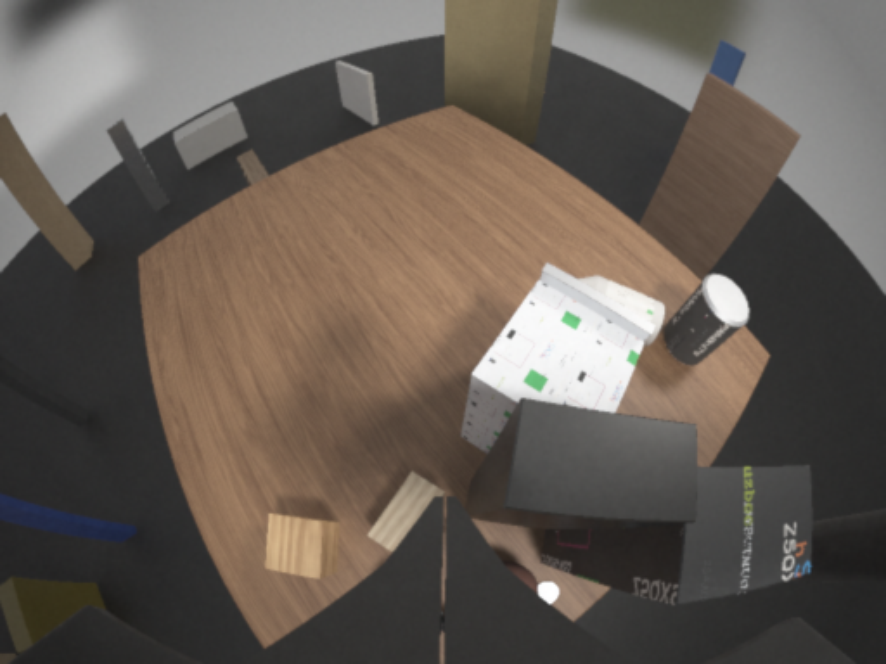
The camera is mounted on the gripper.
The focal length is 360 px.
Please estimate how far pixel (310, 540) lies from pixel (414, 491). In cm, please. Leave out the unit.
10.4
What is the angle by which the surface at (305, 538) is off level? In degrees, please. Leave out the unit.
0
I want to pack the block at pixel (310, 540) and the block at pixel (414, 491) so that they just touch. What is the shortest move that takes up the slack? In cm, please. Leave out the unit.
3.8
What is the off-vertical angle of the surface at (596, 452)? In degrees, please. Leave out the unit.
90
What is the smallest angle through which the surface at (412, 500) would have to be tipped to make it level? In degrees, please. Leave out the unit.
0
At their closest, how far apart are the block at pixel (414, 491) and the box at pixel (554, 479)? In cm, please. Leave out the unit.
2.3
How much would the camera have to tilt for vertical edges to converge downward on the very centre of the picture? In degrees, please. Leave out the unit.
30
